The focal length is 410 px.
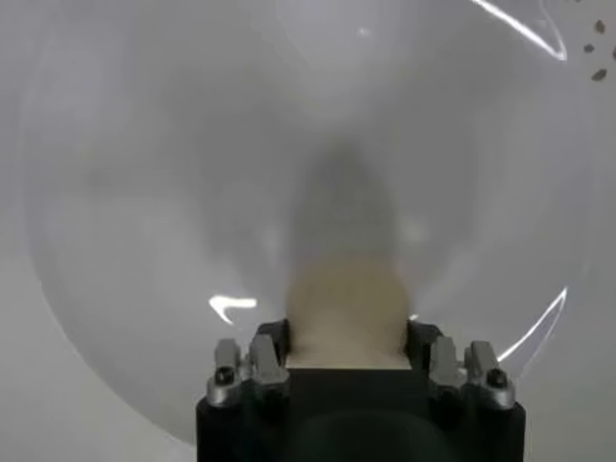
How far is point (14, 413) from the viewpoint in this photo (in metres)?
0.248

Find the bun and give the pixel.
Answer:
(345, 310)

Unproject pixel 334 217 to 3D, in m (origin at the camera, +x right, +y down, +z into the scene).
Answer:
(0.016, -0.008, 0.250)

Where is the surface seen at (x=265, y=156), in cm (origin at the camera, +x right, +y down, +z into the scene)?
(-2.5, -4.4, 24.3)

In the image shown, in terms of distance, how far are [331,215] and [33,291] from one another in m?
0.181

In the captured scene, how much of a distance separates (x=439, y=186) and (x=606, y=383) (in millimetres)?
172

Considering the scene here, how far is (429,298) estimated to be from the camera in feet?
0.852

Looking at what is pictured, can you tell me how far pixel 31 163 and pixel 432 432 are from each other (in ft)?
0.763

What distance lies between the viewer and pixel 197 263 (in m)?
0.245

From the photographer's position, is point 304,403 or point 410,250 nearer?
point 304,403

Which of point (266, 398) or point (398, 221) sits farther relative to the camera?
point (398, 221)

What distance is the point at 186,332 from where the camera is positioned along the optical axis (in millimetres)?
243

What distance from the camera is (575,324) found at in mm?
254

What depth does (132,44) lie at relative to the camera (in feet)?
0.750

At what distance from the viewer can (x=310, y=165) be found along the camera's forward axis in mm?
245

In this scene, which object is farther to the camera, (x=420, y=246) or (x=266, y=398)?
(x=420, y=246)

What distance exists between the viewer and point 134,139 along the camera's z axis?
23.7 cm
